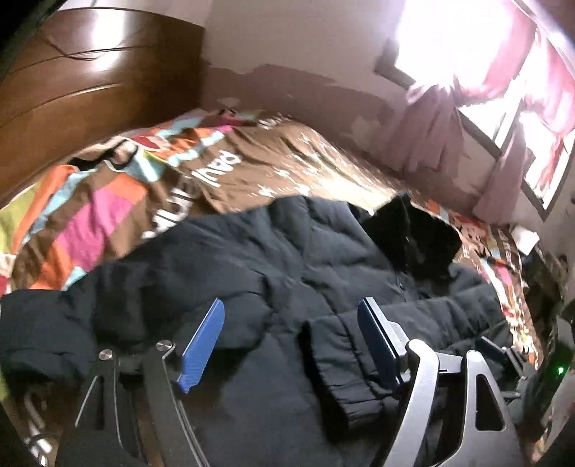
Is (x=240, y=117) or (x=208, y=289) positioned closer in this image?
(x=208, y=289)

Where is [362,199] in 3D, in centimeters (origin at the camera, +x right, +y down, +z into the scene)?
(17.3, -10.1, 49.1)

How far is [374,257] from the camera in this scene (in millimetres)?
313

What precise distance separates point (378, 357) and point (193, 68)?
1.212m

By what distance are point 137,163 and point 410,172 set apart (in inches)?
41.40

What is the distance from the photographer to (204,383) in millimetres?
119

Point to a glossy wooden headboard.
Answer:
(72, 83)

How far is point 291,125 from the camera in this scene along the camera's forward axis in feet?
2.337

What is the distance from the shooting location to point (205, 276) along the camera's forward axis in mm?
169

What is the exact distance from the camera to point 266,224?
29.4 cm

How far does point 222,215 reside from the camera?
0.295 meters

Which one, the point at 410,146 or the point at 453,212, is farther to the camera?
the point at 453,212

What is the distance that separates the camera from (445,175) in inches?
36.02

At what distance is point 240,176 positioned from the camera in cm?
46.0

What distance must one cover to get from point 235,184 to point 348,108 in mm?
787

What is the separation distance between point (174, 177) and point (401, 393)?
444 mm

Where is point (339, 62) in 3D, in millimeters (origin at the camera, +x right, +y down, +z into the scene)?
(232, -828, 748)

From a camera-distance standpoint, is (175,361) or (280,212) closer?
(175,361)
